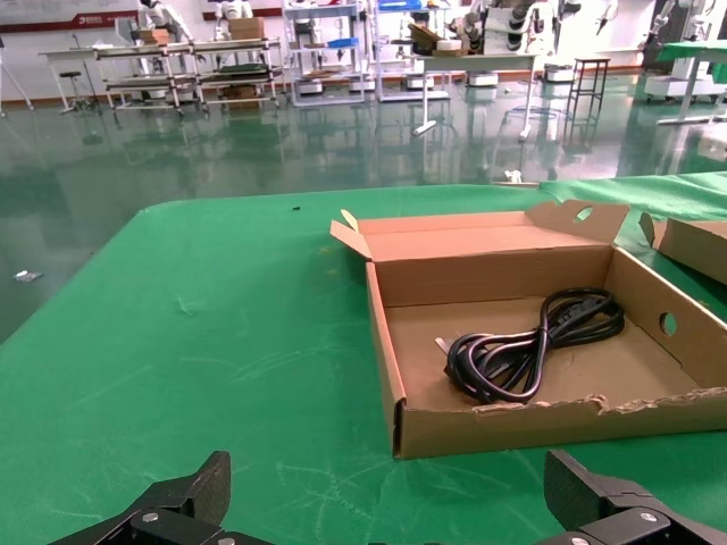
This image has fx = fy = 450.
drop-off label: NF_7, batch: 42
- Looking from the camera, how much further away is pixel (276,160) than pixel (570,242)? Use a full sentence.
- The difference in camera distance, pixel (276,160) minus pixel (570,242), is 2.87 m.
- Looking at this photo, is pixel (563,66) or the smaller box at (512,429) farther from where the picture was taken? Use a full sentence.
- When pixel (563,66) and the smaller box at (512,429) are compared by camera distance, the farther is pixel (563,66).
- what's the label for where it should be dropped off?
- the drop-off label is NF_7.
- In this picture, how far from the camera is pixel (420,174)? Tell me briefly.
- The range from the camera to pixel (420,174) is 2.89 m.
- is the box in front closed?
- no, it's open.
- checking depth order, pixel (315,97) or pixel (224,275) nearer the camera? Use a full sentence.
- When pixel (315,97) and pixel (224,275) are compared by distance to the camera, the closer is pixel (224,275).
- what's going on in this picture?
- an open cardboard box with a bundled black cable inside sits on a green-covered table, with two dark gripper parts at the bottom edge and a lab-like room with workbenches behind.
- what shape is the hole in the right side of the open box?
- round or oval
